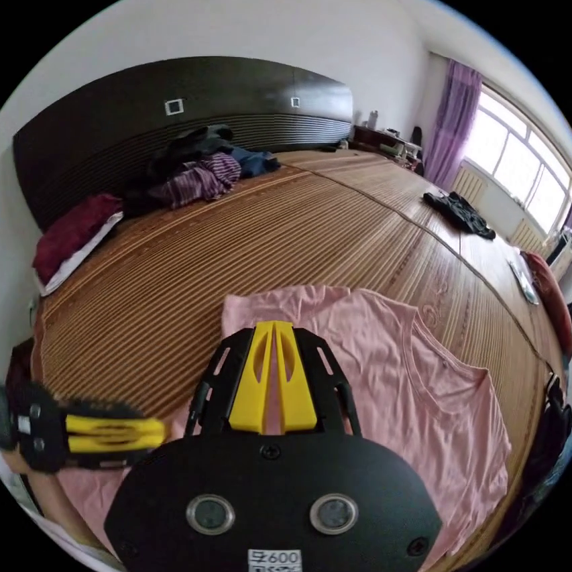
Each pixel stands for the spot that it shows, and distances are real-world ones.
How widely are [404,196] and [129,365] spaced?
4.524 ft

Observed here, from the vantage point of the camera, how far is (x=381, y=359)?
327mm

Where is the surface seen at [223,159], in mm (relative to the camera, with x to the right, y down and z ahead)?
(-288, -612, 773)

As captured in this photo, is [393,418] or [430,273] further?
[430,273]

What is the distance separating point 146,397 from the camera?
24.6cm

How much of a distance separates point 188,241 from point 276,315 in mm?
367

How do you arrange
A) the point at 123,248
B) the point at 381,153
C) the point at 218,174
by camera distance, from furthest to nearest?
1. the point at 381,153
2. the point at 218,174
3. the point at 123,248

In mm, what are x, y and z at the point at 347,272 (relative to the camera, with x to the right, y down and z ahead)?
(159, -36, 475)

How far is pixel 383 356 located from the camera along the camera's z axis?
1.090 feet

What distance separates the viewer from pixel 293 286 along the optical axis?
422mm

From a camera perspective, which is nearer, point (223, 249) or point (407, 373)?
point (407, 373)

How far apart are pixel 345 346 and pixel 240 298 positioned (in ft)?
0.76

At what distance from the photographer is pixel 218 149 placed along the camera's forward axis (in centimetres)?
79.2

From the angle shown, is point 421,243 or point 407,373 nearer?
point 407,373

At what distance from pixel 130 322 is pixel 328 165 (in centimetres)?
131.2

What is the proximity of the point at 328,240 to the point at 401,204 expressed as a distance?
0.61m

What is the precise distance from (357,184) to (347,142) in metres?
1.68

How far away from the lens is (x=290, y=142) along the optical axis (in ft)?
5.05

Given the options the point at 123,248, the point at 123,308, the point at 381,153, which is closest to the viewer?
the point at 123,308

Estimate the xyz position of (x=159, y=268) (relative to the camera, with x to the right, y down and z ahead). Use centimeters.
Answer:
(-34.4, -5.3, 44.5)

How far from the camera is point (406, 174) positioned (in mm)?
1341

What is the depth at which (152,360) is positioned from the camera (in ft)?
0.96

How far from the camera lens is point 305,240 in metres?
0.55
